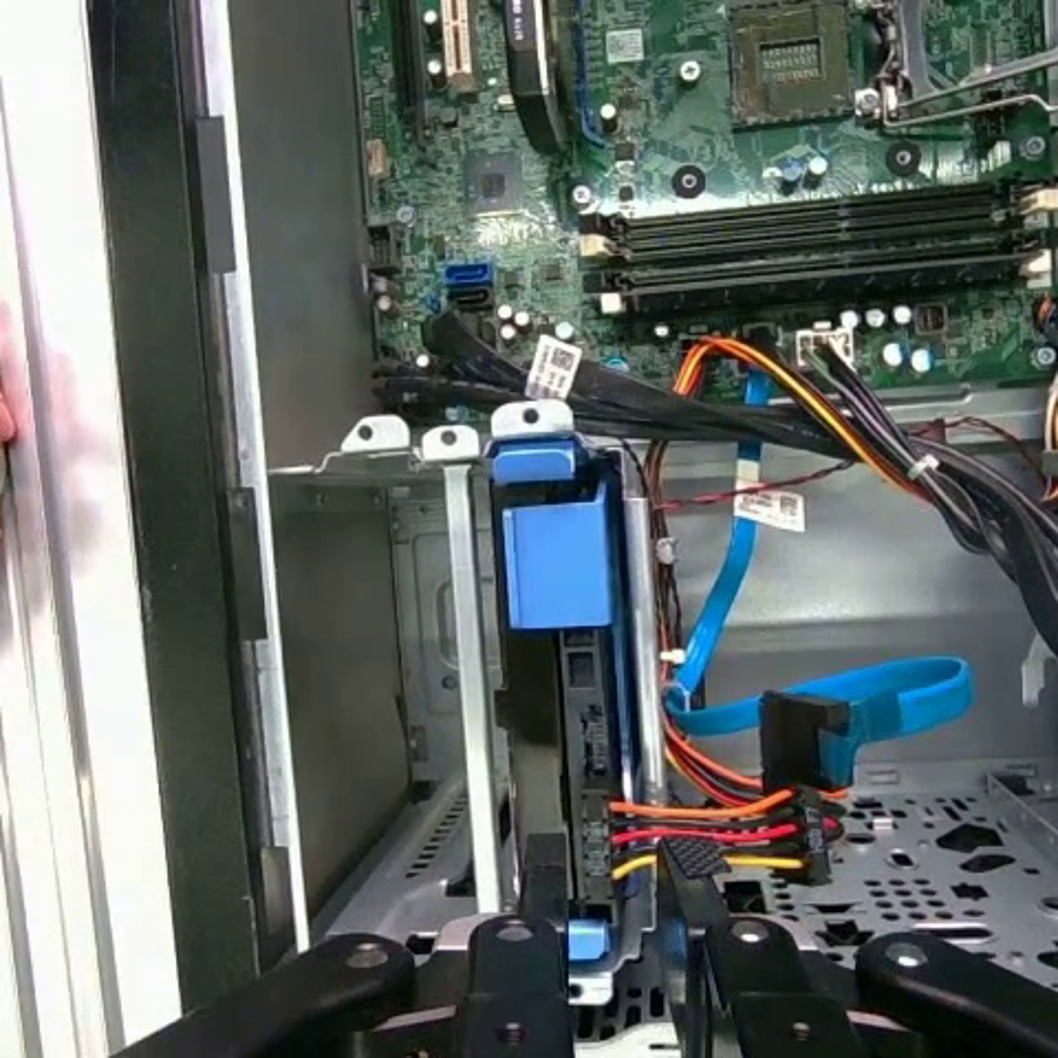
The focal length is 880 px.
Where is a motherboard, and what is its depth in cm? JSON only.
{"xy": [620, 177], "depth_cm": 31.8}
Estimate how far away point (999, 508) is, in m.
0.248
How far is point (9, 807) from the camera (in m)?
0.380
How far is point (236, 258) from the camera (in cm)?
18.0
